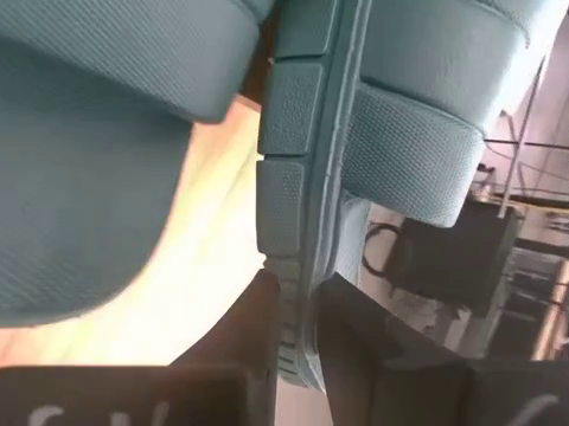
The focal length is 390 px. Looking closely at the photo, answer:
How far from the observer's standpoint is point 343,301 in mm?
84

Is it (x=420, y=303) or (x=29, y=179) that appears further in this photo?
(x=420, y=303)

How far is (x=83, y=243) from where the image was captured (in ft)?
0.289

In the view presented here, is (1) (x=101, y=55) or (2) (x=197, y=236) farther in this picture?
(2) (x=197, y=236)

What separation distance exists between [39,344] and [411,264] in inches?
83.60

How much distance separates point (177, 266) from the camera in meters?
0.314

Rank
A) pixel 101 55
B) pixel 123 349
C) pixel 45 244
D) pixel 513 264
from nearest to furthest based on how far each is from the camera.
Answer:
pixel 101 55 < pixel 45 244 < pixel 123 349 < pixel 513 264

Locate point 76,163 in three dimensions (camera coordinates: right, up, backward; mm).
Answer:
(-46, 11, -82)

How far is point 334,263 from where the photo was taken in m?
0.098

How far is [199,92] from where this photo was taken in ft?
0.241

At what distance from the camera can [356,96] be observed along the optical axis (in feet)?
0.294

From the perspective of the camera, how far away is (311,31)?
0.286 feet

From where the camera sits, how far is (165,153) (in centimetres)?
9.3

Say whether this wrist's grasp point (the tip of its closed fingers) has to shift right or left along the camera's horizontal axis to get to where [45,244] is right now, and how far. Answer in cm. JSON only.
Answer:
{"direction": "left", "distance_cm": 5.7}

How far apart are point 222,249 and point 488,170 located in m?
3.290

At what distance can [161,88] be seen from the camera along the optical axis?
0.068m

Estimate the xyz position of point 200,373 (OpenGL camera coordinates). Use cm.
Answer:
(-0.8, -1.5, -3.4)

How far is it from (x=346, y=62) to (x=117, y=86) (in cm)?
4.9

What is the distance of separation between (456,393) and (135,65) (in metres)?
0.066

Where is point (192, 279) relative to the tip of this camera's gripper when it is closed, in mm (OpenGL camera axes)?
(-84, -39, -220)

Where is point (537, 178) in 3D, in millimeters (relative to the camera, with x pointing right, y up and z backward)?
(2518, 348, -3975)

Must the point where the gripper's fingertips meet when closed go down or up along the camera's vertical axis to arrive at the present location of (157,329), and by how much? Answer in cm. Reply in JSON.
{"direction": "down", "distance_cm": 7.8}

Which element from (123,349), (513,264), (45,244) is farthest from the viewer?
(513,264)

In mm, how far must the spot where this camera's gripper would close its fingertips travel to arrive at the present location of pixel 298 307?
12

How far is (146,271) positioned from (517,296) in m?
2.467

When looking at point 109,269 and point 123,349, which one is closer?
point 109,269

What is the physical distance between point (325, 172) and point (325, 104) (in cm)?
1.5
